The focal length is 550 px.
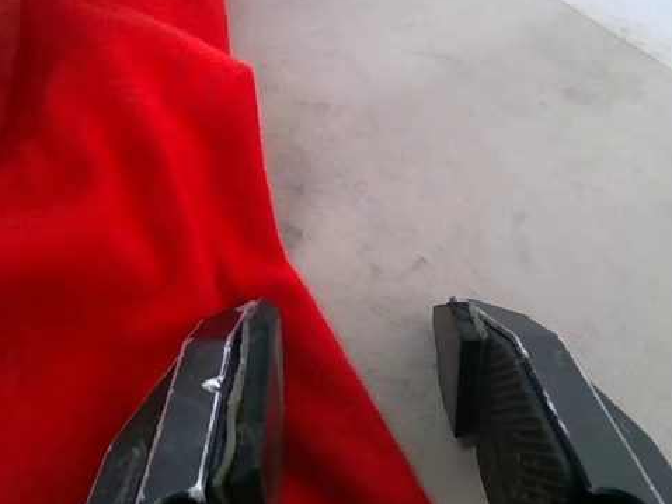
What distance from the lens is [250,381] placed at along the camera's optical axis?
68 millimetres

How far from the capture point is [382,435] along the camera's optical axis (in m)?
0.092

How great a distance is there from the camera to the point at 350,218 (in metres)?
0.121

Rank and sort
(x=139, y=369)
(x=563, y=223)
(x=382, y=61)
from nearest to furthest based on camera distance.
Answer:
(x=139, y=369) < (x=563, y=223) < (x=382, y=61)

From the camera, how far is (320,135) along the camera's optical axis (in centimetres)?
13.3

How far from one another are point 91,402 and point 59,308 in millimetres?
17

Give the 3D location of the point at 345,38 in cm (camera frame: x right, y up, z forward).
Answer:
(0.3, 6.0, 15.5)

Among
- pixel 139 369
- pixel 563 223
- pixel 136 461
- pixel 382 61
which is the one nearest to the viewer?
pixel 136 461

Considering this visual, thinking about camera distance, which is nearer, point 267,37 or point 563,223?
point 563,223

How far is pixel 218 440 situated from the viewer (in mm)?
61

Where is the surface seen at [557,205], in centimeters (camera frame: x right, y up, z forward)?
(4.8, 1.0, 12.2)

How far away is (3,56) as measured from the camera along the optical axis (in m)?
0.126

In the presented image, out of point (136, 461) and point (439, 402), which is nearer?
point (136, 461)

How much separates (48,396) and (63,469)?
1.2 cm

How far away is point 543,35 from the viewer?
0.155 m

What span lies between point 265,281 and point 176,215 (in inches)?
0.83

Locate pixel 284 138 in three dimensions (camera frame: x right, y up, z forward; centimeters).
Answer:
(-1.3, 2.7, 13.0)

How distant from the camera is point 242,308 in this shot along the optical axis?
8.3 centimetres

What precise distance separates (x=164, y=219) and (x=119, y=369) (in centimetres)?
2.9

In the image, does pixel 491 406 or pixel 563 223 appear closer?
pixel 491 406

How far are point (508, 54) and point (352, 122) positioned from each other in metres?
0.050

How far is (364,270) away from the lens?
114 mm

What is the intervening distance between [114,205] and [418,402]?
6.5cm
